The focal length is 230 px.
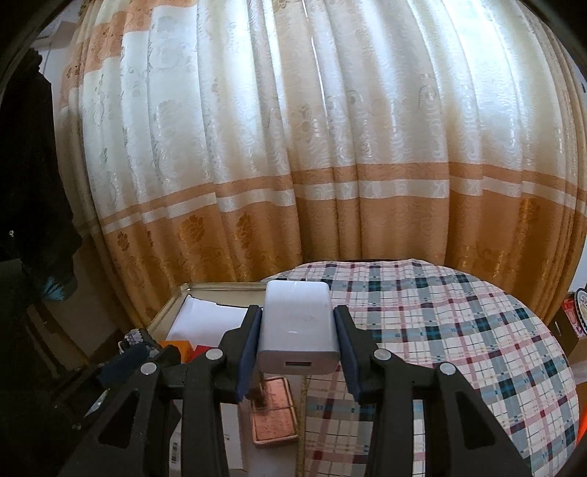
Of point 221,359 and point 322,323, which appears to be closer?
point 221,359

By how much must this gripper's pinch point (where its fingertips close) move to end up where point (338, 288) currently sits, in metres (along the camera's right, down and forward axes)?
(0.069, 0.023, 0.235)

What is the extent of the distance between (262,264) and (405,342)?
0.422 metres

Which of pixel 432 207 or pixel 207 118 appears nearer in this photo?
pixel 432 207

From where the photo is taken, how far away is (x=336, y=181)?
1.403 ft

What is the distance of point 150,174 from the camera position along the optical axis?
1.797 ft

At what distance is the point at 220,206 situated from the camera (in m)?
0.490

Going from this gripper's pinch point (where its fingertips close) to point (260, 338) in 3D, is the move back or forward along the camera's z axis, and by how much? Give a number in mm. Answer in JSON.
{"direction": "back", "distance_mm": 28}

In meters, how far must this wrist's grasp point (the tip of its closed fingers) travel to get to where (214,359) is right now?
0.064

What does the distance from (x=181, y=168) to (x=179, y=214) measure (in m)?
0.127

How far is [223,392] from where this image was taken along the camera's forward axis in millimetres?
65

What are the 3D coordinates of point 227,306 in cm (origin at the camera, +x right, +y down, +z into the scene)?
(-10.7, 8.4, 33.4)

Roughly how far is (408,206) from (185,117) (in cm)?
59.2

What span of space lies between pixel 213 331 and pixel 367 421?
0.748 ft

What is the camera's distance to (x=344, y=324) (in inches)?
3.94

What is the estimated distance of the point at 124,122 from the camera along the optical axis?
46.1 cm

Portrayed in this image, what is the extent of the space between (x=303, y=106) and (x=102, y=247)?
0.970 m

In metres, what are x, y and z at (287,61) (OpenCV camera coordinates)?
(-0.018, -0.398, 0.343)

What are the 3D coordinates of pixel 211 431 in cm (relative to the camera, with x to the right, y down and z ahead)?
(-2.3, 4.8, 4.3)

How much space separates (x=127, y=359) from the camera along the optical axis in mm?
124

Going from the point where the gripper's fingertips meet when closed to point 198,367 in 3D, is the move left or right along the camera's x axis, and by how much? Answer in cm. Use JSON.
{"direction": "left", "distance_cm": 3.7}

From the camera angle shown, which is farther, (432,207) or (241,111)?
(241,111)

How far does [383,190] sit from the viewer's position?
39.9 cm

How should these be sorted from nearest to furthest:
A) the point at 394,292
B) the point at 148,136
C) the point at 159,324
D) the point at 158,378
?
the point at 158,378, the point at 159,324, the point at 394,292, the point at 148,136

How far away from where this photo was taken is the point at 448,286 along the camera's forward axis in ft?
0.996

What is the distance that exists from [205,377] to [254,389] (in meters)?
0.124

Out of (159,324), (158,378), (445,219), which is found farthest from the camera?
(445,219)
